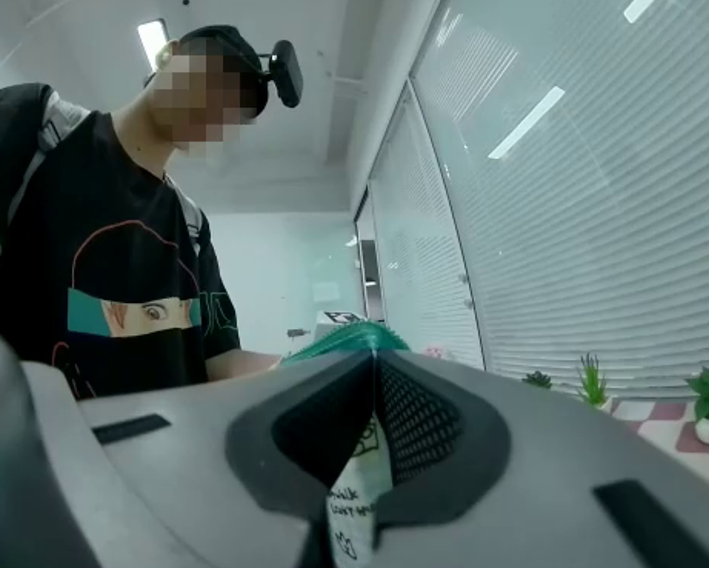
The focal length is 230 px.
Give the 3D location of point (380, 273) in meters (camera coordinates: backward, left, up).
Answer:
(-1.922, -0.216, 0.086)

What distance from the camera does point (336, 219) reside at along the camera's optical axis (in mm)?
2808

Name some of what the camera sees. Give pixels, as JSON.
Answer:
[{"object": "pouch", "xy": [343, 340]}]

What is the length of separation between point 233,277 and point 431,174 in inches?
92.58

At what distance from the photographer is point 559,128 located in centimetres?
35.1

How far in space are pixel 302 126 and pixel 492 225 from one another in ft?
8.435

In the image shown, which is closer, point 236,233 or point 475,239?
point 475,239

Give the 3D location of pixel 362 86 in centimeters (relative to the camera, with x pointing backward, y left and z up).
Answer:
(-181.5, -3.3, 195.6)

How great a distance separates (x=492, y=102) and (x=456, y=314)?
31.97 inches

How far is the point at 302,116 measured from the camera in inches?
85.11

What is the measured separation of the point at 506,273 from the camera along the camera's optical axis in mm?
628

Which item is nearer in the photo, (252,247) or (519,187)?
(519,187)

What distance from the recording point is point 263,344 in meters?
2.462

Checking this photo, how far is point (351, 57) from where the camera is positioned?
60.08 inches

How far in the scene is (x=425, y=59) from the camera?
32.63 inches

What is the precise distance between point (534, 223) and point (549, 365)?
38.7 cm

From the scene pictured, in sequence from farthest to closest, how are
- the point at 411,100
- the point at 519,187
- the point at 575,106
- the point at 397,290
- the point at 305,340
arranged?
the point at 305,340
the point at 397,290
the point at 411,100
the point at 519,187
the point at 575,106

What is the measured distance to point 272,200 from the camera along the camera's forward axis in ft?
8.827
